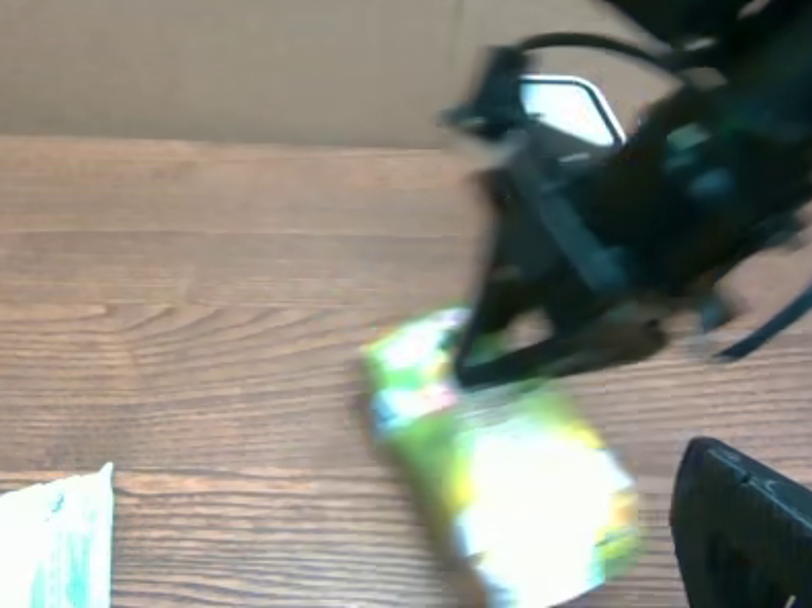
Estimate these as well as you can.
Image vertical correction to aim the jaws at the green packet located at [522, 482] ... down
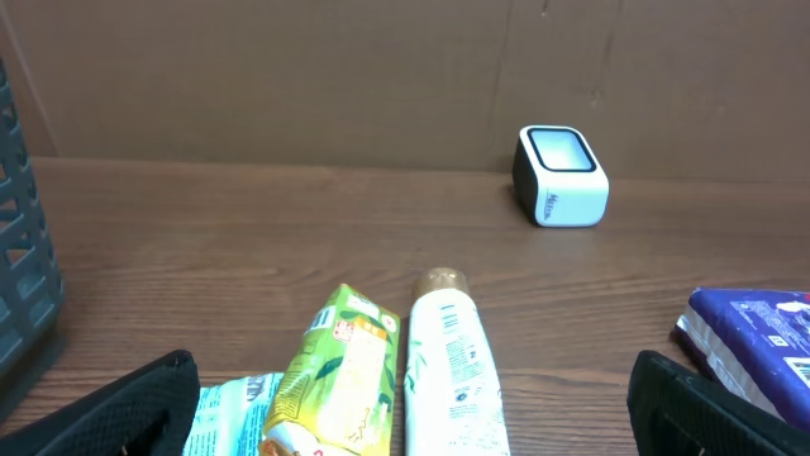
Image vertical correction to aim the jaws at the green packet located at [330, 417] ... down
